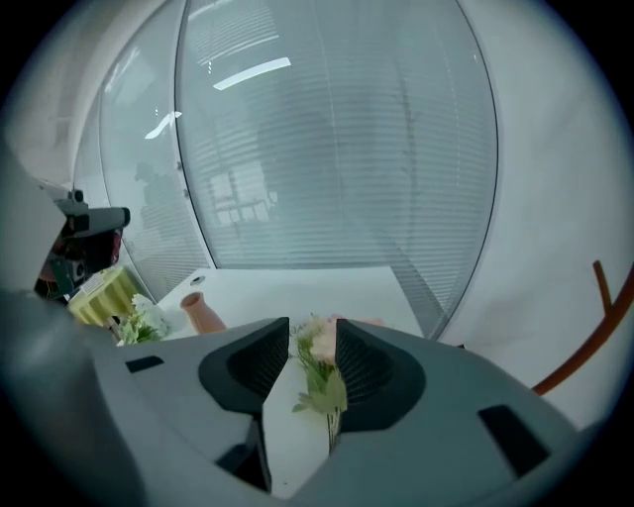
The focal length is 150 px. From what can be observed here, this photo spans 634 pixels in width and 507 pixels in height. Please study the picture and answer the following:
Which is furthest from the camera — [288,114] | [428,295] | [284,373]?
[428,295]

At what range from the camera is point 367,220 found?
42.2 centimetres

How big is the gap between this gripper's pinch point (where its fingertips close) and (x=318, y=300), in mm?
277

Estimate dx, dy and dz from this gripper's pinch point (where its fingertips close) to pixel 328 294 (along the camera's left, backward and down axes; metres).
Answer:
(-0.041, -0.280, 0.067)

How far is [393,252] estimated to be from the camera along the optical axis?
0.453m

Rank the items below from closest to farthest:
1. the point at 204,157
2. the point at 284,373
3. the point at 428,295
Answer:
the point at 284,373 → the point at 204,157 → the point at 428,295

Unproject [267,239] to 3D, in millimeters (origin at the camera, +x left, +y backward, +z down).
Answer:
(163, -499, -36)

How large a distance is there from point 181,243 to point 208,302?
0.389m

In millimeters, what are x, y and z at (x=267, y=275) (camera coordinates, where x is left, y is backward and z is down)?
(165, -500, 91)

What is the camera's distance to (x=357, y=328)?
0.278 ft

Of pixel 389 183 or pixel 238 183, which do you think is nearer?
pixel 389 183

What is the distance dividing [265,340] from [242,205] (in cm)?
48.2

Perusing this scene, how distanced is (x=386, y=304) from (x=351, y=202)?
0.939 feet

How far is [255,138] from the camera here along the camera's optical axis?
35.7cm

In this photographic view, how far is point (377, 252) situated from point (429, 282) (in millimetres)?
260

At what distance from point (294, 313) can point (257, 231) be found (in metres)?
0.303

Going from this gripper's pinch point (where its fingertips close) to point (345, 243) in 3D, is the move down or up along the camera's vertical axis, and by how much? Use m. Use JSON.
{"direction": "up", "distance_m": 0.073}

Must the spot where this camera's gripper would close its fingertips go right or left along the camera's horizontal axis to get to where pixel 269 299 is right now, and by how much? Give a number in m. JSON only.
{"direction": "left", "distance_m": 0.119}

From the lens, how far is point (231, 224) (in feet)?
1.619

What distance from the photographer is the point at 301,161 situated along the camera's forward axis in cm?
37.6

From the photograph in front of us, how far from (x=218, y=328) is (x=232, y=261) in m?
0.369

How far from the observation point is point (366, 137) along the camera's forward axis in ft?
1.060

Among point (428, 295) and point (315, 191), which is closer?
point (315, 191)

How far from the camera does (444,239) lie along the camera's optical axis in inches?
15.93

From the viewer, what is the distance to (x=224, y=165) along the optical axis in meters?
0.402

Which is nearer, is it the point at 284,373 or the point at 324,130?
the point at 284,373

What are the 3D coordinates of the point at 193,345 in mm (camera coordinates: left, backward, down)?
(55, -50, 44)
